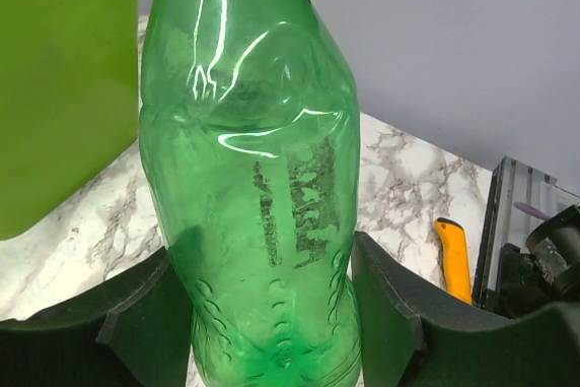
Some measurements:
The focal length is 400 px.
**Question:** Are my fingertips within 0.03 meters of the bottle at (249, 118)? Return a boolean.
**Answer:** false

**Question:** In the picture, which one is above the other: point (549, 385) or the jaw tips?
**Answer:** the jaw tips

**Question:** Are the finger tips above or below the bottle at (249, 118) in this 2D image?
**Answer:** below

